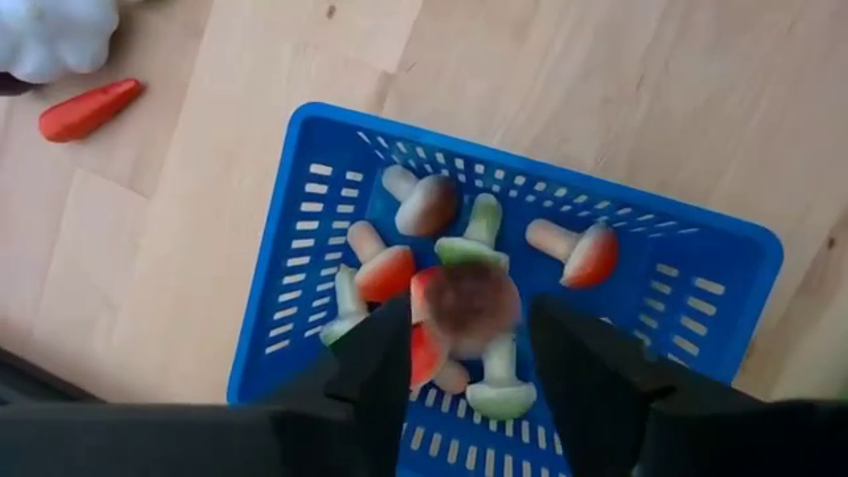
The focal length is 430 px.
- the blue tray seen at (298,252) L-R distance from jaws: left: 5.7 cm
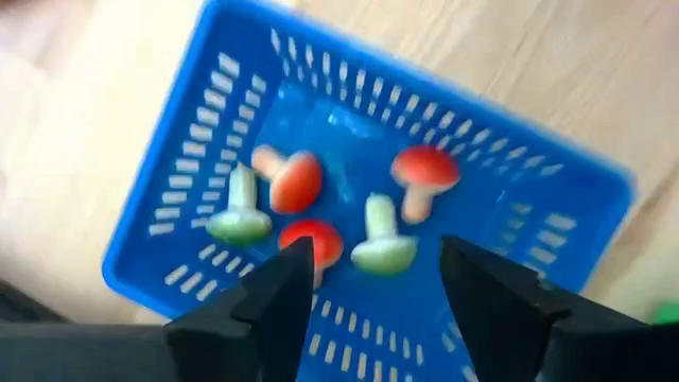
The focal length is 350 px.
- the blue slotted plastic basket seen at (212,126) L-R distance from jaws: left: 6.2 cm
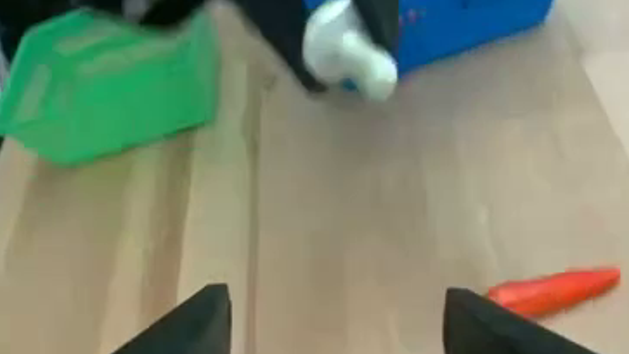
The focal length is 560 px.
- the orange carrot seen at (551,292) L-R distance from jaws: right: 9.6 cm
